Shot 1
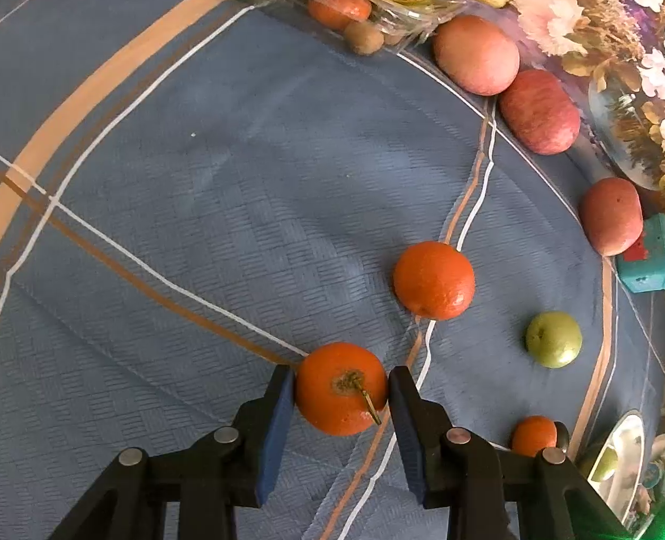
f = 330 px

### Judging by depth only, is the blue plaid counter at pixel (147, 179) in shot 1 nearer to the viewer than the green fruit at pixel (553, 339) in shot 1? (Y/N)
Y

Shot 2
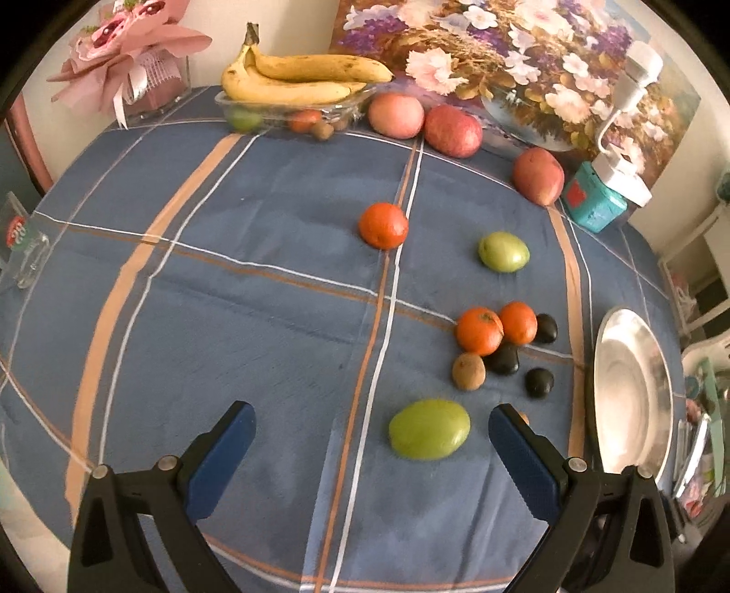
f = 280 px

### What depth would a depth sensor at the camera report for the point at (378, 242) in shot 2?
218 millimetres

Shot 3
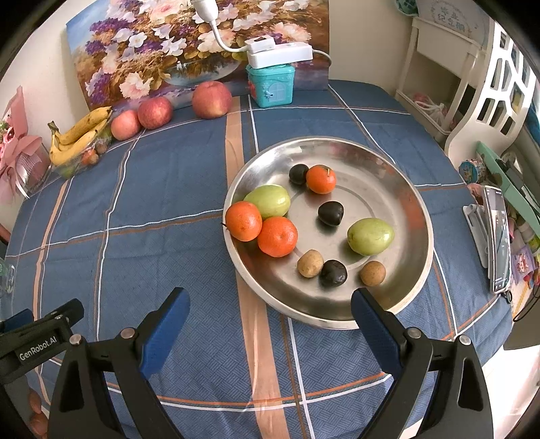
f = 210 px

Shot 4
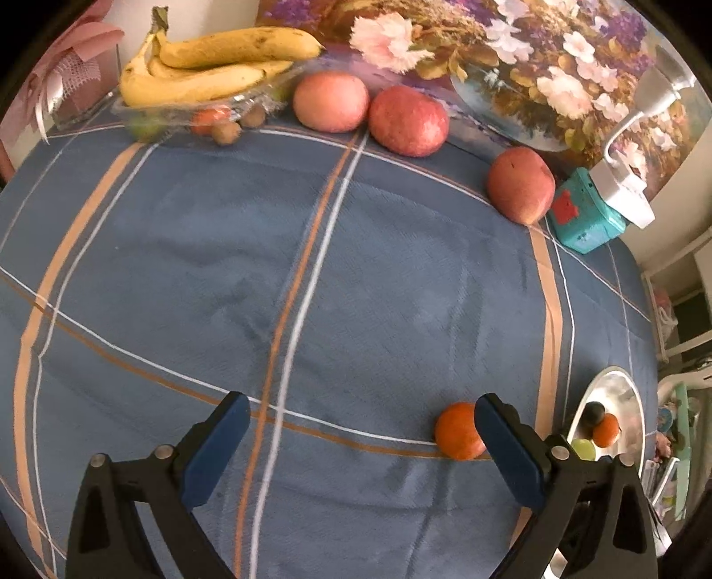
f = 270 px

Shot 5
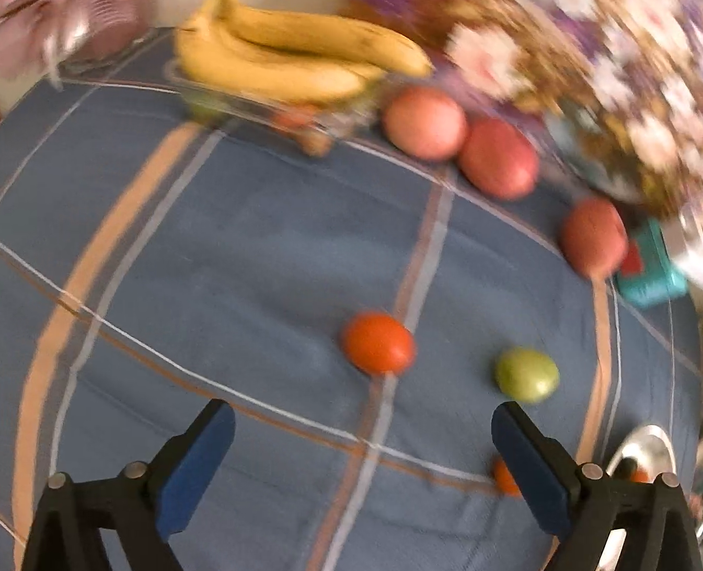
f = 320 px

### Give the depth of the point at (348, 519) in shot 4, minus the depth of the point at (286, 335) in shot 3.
-49 millimetres

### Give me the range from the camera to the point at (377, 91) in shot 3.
408 millimetres

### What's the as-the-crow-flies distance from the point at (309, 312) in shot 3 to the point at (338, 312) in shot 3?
30 millimetres

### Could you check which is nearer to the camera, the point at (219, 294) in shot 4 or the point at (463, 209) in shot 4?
the point at (219, 294) in shot 4

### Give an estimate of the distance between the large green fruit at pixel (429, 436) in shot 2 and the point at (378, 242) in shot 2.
148 millimetres

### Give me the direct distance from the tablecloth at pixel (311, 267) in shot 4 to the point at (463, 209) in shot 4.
149 millimetres

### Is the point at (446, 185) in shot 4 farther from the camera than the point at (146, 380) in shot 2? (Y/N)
Y

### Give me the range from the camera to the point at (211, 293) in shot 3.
196 millimetres

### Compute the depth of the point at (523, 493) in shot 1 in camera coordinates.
57 millimetres

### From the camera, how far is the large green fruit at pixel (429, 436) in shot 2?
152 millimetres

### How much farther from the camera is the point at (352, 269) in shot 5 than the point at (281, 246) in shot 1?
73 millimetres

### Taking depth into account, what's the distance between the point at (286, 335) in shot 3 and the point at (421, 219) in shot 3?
196 millimetres

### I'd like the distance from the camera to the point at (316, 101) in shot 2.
236 millimetres

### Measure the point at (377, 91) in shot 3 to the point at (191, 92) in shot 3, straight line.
471 millimetres

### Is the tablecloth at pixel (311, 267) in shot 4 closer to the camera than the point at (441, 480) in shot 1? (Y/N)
N

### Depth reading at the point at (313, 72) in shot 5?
198 millimetres

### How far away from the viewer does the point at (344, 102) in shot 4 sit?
188 millimetres

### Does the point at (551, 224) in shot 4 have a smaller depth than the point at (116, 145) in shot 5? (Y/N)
N

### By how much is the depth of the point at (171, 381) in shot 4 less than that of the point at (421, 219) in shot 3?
66 millimetres

